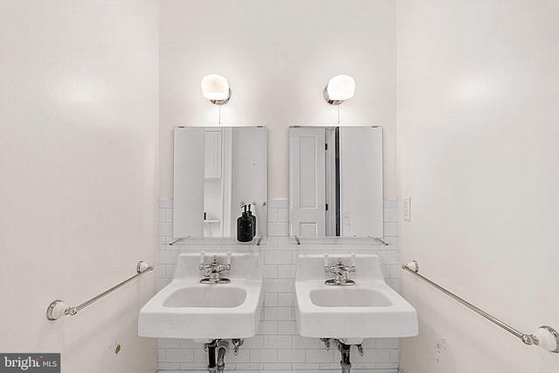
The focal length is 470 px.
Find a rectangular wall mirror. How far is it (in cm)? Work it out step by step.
Pixel: (218, 179)
Edges: (202, 237), (234, 127)
Span in pixels = sqrt((234 - 202)**2 + (237 - 127)**2) = 115 px
Physical span ~ 58.1 cm
Distance = focal length * physical span / span in pixels = 470 * 58.1 / 115 = 237.5 cm
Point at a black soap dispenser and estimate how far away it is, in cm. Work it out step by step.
Pixel: (244, 227)
Edges: (244, 204), (244, 241)
Span in pixels = 241 - 204 = 37 px
Physical span ~ 18.1 cm
Distance = focal length * physical span / span in pixels = 470 * 18.1 / 37 = 229.9 cm
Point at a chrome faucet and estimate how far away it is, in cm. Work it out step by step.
Pixel: (340, 272)
Edges: (324, 271), (355, 271)
Span in pixels = 355 - 324 = 31 px
Physical span ~ 15.4 cm
Distance = focal length * physical span / span in pixels = 470 * 15.4 / 31 = 233.5 cm
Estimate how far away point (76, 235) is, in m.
1.67
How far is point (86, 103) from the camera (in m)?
1.71
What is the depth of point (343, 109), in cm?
238.6
